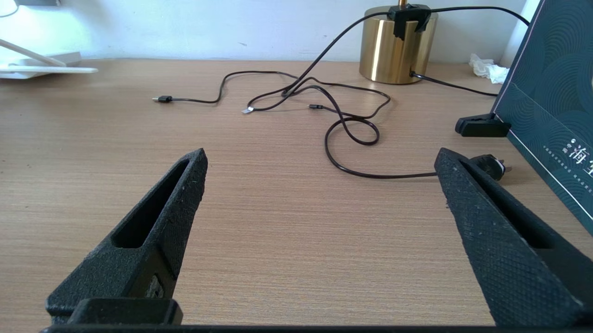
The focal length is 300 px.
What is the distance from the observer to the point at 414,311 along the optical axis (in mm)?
219

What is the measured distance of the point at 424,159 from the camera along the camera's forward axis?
36.0 cm

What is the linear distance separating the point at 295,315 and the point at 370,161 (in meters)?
0.20

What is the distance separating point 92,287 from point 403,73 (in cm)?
52.7

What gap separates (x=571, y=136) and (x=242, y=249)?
33.7 centimetres

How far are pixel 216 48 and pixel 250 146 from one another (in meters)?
0.33

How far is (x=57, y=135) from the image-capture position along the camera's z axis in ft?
1.32

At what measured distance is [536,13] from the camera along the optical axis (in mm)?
342

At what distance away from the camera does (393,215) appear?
0.955ft

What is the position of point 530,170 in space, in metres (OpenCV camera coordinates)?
(0.267, 0.002, 0.345)

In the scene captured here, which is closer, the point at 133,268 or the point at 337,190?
the point at 133,268

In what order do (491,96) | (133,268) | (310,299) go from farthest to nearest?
(491,96) → (310,299) → (133,268)

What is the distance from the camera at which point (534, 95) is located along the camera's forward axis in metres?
0.35

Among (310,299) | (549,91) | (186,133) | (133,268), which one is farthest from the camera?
(186,133)

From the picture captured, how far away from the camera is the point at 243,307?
221 millimetres

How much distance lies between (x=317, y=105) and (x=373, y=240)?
0.801ft

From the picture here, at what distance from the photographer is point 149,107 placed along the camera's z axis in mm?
463

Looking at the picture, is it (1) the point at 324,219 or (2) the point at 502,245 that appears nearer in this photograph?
(2) the point at 502,245

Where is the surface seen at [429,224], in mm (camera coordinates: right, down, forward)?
(123, 52, 283)

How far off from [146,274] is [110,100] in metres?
0.51

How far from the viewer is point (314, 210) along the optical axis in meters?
0.30

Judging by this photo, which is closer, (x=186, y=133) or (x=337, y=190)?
(x=337, y=190)

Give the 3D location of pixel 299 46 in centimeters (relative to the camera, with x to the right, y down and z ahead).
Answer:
(0.1, -24.4, 59.8)
